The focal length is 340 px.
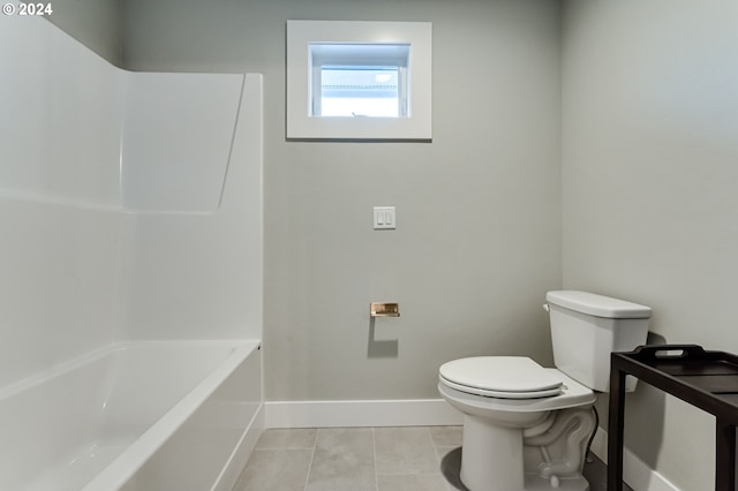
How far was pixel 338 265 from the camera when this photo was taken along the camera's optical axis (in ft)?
6.03

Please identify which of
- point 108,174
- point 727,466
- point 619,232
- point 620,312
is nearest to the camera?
point 727,466

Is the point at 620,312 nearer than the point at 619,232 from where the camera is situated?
Yes

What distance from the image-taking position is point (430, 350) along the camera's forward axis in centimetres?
185

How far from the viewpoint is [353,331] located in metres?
1.84

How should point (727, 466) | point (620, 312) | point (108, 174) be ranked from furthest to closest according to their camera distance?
point (108, 174) > point (620, 312) > point (727, 466)

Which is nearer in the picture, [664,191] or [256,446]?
[664,191]

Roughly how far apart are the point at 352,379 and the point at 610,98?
181 centimetres

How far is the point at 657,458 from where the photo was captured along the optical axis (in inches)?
48.7

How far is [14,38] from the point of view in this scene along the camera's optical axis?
121 cm

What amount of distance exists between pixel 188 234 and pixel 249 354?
71cm

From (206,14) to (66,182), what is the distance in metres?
1.12

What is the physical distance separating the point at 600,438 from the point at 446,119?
1717 millimetres

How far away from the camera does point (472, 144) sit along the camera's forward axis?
73.1 inches

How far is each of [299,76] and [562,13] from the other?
1460 mm

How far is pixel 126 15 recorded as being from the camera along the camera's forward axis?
71.1 inches

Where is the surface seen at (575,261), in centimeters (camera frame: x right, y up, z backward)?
(105, -8, -174)

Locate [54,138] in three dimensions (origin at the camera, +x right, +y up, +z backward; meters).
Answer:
(-1.25, 0.42, -1.36)

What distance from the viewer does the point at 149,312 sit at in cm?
176

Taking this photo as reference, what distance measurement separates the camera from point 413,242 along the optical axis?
6.06 ft

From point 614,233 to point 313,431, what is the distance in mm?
1712

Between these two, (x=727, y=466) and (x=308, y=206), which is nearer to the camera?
(x=727, y=466)

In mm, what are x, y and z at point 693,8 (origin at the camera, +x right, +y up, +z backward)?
(1061, 774, -1120)
